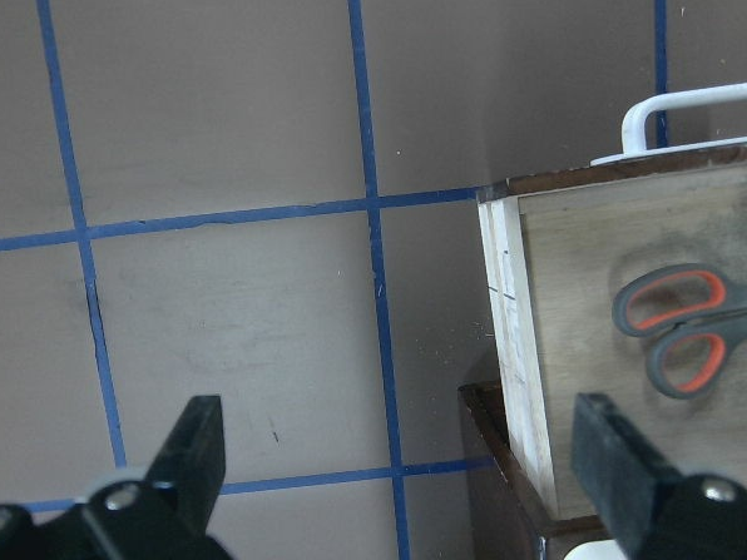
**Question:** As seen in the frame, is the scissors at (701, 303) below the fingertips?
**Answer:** No.

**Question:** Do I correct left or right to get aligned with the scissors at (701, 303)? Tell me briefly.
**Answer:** It's right for the scissors at (701, 303).

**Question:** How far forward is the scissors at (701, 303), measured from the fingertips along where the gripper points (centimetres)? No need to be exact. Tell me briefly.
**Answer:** 22 centimeters ahead.

